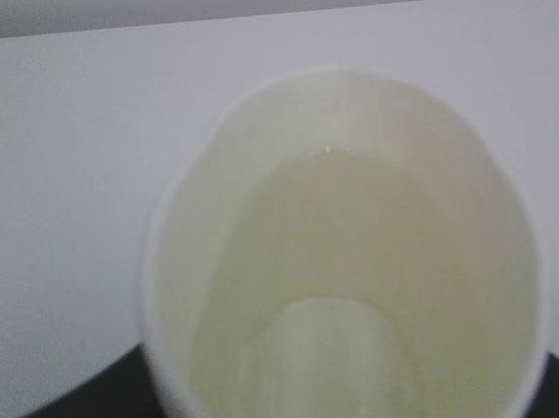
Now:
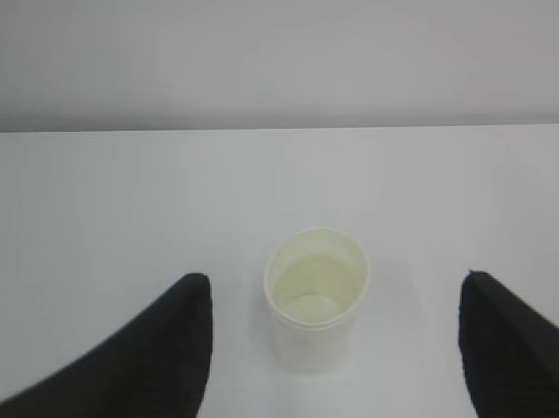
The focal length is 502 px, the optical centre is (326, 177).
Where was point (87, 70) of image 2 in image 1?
out of view
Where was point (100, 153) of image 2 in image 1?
out of view
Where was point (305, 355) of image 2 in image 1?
out of view
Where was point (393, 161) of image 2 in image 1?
[419, 45]
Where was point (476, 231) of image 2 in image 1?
out of view
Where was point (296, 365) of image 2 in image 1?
out of view
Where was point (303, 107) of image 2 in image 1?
out of view
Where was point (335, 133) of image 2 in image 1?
[304, 18]
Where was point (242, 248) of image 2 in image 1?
[133, 226]
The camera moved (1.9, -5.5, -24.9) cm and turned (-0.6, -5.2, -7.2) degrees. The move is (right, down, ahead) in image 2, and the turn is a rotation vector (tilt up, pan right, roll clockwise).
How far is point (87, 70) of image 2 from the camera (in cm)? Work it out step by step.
Same point in image 1: out of view, so can't triangulate
Depth: about 53.4 cm
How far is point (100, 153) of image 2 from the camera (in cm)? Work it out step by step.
Same point in image 1: out of view, so can't triangulate
Depth: about 53.3 cm
